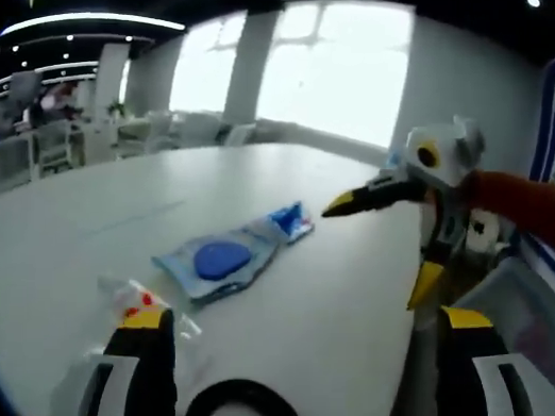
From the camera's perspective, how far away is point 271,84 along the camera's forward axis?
263.0cm

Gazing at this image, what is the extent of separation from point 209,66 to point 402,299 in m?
4.038

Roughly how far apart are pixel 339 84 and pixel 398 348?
256.2 cm

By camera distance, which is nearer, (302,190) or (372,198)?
(372,198)

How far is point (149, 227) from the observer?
1.384 ft

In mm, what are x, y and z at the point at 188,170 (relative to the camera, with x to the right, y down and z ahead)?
(-343, -144, 816)

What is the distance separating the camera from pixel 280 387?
182 millimetres

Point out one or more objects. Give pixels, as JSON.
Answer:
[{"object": "orange sleeve", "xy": [534, 206]}]

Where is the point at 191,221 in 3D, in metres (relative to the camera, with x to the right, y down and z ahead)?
(-0.191, 0.029, 0.477)

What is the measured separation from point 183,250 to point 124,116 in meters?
3.306

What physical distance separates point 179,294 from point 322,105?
2538 millimetres

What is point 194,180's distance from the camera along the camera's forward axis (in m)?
0.723

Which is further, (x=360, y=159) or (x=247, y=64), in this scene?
(x=247, y=64)

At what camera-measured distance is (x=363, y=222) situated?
2.040 ft

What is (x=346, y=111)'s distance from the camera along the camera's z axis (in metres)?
2.239

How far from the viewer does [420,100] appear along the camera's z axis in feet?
5.727

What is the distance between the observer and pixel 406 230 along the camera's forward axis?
62.0 centimetres

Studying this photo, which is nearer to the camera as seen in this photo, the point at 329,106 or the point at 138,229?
the point at 138,229
